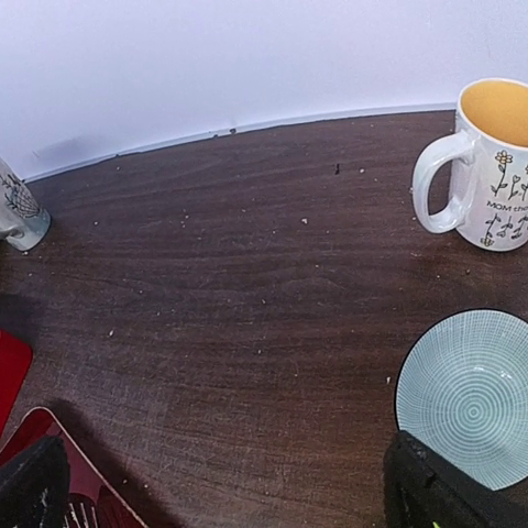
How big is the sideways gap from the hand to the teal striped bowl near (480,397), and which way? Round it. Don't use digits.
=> Right: seventeen centimetres
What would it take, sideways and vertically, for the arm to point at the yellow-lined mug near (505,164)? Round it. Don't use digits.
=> Right: eighteen centimetres; up: seven centimetres
